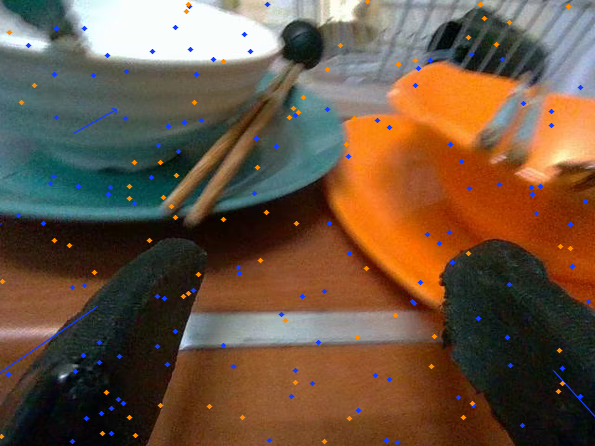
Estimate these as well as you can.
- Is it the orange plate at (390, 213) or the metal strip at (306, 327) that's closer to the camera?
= metal strip
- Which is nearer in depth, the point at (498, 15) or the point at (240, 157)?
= point at (240, 157)
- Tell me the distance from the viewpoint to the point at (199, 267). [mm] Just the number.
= 96
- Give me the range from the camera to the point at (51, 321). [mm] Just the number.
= 109
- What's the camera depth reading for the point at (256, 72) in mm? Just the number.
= 151
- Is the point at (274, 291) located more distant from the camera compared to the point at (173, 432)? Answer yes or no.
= yes
